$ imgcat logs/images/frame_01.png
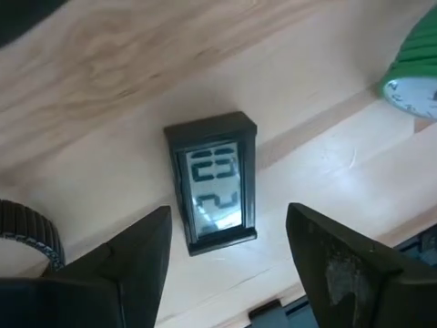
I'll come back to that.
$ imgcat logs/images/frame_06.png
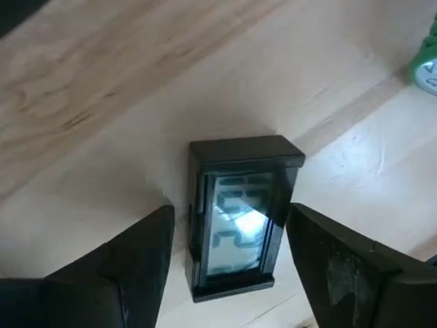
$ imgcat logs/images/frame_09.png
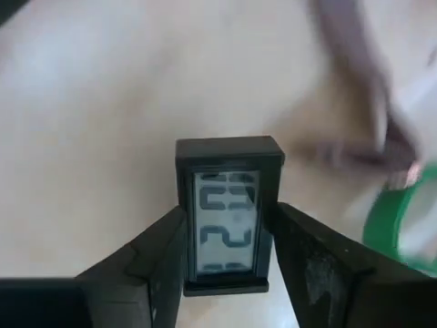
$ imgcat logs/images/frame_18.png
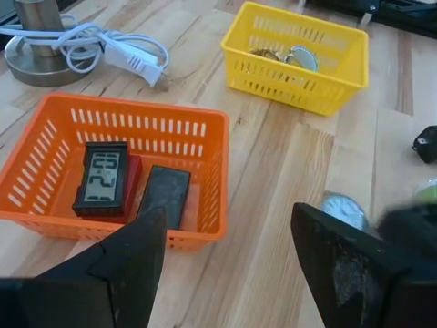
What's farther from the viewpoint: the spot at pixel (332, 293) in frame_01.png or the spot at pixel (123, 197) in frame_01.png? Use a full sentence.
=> Measured from the camera, the farther of the spot at pixel (332, 293) in frame_01.png and the spot at pixel (123, 197) in frame_01.png is the spot at pixel (123, 197) in frame_01.png.
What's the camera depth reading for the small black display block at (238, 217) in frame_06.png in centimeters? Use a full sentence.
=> The photo places the small black display block at (238, 217) in frame_06.png at a depth of 10.1 centimeters.
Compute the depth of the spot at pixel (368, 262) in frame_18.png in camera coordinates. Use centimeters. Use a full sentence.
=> The spot at pixel (368, 262) in frame_18.png lies at roughly 6.7 centimeters from the camera.
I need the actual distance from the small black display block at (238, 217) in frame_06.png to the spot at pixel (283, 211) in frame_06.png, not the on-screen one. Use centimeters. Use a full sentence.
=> As the crow flies, the small black display block at (238, 217) in frame_06.png to the spot at pixel (283, 211) in frame_06.png is 1.7 centimeters.
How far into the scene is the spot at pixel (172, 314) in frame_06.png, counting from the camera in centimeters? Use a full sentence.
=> In camera coordinates, the spot at pixel (172, 314) in frame_06.png has a depth of 13.9 centimeters.
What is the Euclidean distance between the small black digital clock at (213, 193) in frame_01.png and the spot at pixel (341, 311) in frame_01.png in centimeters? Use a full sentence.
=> Taking depth into account, the small black digital clock at (213, 193) in frame_01.png and the spot at pixel (341, 311) in frame_01.png are 7.0 centimeters apart.
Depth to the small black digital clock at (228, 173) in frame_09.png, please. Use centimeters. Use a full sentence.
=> From the lens, the small black digital clock at (228, 173) in frame_09.png is about 9.7 centimeters away.
